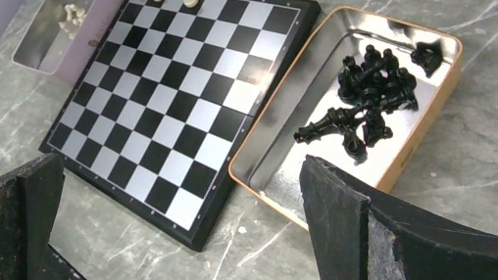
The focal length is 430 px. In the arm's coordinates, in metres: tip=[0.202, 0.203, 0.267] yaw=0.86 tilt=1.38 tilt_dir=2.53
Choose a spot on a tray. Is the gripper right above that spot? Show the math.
Tray: pixel (266, 165)
Going straight down, the gripper lands at: (338, 264)
Offset right in the image: about -0.055 m
Offset up in the image: about 0.096 m
Image right, in the arm's axes = (cos(yaw), sin(yaw)) = (cos(0.86), sin(0.86)) = (0.652, 0.758)
Image up, in the arm's axes = (-sin(yaw), cos(yaw)) = (-0.758, 0.652)
Move = offset right * image right + offset up * image up = -0.055 * (0.652, 0.758) + 0.096 * (-0.758, 0.652) = (-0.109, 0.021) m
Goal = tip + move = (0.202, 0.203) + (-0.109, 0.021) = (0.093, 0.224) m
Distance to move = sqrt((-0.109)^2 + 0.021^2) = 0.111 m
Lined up (within 0.02 m)? 0.111 >= 0.02, so no
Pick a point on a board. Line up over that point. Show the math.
Board: pixel (164, 104)
Going straight down, the gripper lands at: (338, 264)
Offset right in the image: about -0.166 m
Offset up in the image: about 0.185 m
Image right, in the arm's axes = (cos(yaw), sin(yaw)) = (cos(0.86), sin(0.86)) = (0.652, 0.758)
Image up, in the arm's axes = (-sin(yaw), cos(yaw)) = (-0.758, 0.652)
Move = offset right * image right + offset up * image up = -0.166 * (0.652, 0.758) + 0.185 * (-0.758, 0.652) = (-0.248, -0.005) m
Goal = tip + move = (0.202, 0.203) + (-0.248, -0.005) = (-0.046, 0.198) m
Distance to move = sqrt((-0.248)^2 + (-0.005)^2) = 0.248 m
Already lined up (within 0.02 m)? 0.248 >= 0.02, so no
